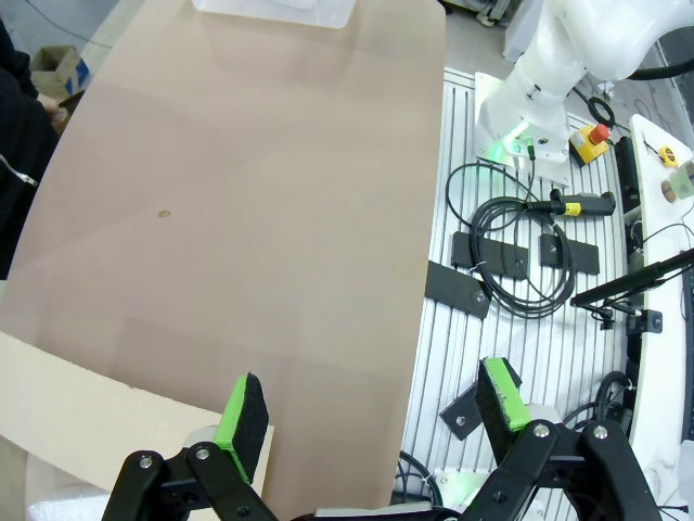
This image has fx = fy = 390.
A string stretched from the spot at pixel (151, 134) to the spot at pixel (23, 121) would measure 9.9 in.
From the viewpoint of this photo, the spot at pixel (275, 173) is 20.5 in away.
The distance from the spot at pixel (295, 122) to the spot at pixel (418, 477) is 22.7 in.
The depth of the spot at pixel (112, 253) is 18.2 in.
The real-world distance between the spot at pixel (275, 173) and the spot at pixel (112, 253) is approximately 9.8 in.
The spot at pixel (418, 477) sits 21.9 in from the camera.
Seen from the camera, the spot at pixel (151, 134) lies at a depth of 20.2 in.
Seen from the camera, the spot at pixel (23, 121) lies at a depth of 17.9 in.
